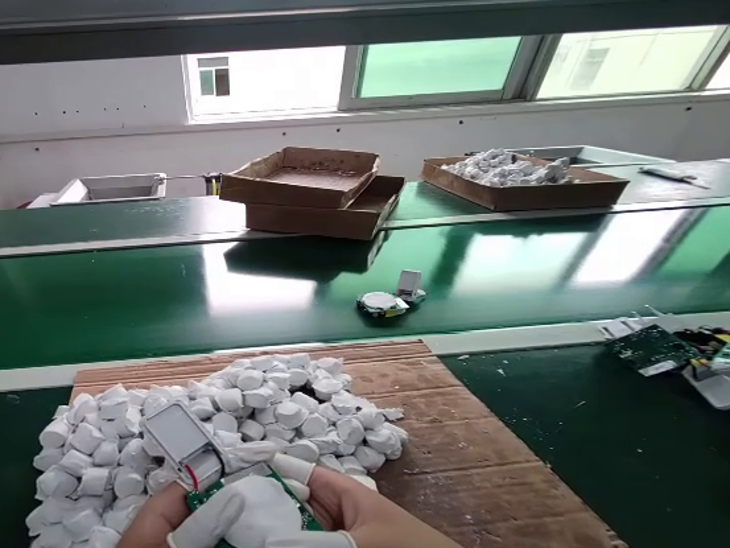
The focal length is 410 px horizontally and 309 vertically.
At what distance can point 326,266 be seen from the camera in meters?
0.859

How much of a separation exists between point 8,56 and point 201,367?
54.5cm

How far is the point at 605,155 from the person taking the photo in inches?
74.95

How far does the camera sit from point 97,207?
0.922m

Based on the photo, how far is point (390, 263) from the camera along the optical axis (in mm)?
3070

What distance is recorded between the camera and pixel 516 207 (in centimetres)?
106.9

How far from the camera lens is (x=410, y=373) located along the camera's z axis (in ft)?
1.520

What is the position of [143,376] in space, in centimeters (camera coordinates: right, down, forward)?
(-22.2, 14.4, 38.2)

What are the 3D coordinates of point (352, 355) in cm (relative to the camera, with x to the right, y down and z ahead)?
(-1.4, 11.5, 46.7)

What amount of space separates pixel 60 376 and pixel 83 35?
0.516 meters

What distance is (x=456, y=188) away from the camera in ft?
3.870

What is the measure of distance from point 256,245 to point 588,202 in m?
0.701

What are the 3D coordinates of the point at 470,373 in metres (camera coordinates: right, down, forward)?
(0.098, 0.135, 0.485)

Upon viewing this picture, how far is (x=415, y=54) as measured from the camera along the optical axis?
2.262 metres

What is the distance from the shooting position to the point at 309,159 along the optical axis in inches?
44.46

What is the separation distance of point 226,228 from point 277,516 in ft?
2.829
